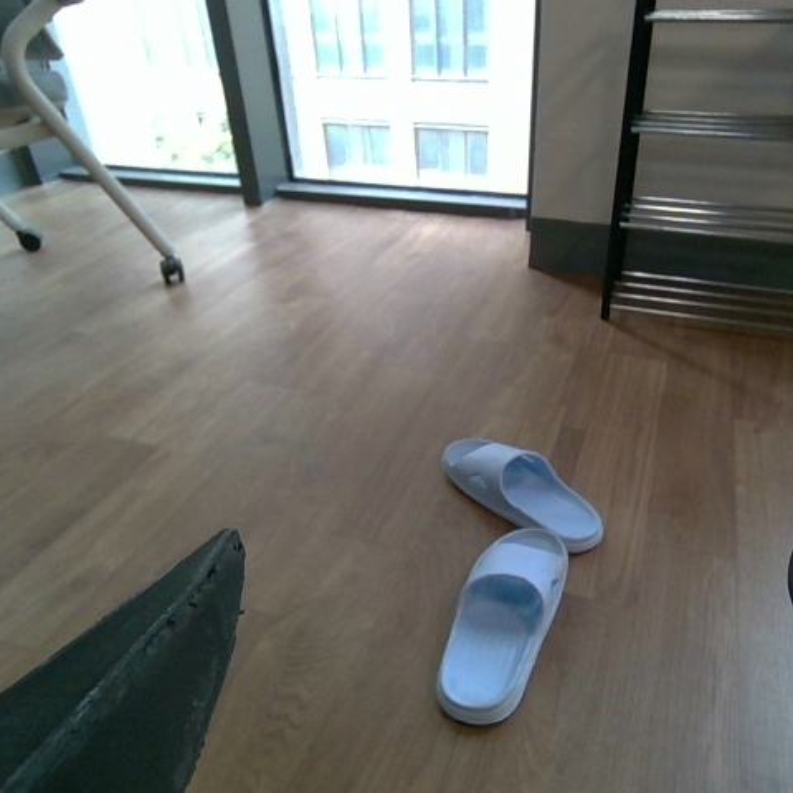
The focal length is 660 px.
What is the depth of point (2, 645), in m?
0.68
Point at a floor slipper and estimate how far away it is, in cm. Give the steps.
Position in the image: (512, 593)
Edge pixels: (457, 607), (542, 641)
Apparent span = √((542 − 457)² + (641 − 607)²) = 92 px
Real span ≈ 9.3 cm
Depth = focal length × real span / apparent span = 660 × 9.3 / 92 = 66.7 cm
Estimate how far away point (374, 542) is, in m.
0.80
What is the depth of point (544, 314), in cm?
132.1
